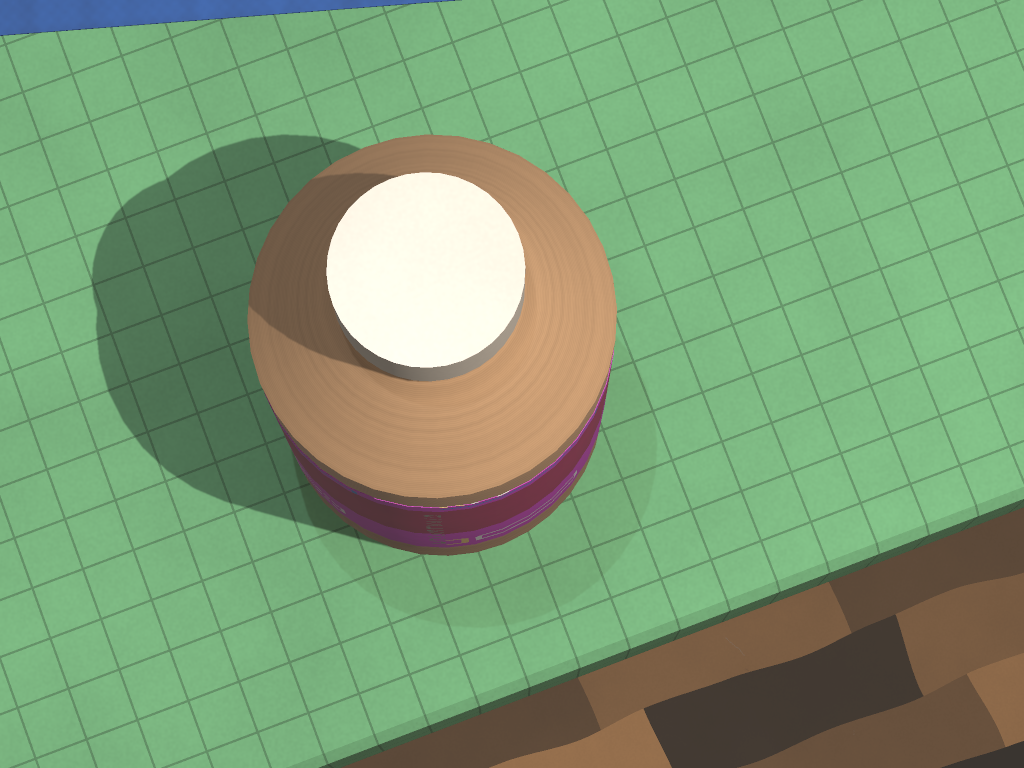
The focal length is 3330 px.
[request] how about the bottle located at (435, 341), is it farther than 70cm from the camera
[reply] No.
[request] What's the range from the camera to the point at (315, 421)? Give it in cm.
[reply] 53.1cm.
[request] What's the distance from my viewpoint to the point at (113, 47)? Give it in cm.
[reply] Its depth is about 63.7cm.
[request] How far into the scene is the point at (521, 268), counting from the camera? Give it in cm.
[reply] I'd say 50.2cm.
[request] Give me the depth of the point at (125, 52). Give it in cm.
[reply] Depth: 63.7cm.
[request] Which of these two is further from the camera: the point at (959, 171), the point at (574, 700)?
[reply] The point at (574, 700) is more distant.
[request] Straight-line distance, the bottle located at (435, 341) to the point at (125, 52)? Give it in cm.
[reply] Approximately 16.1cm.
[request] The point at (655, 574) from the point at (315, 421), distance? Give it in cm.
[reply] Close to 11.1cm.
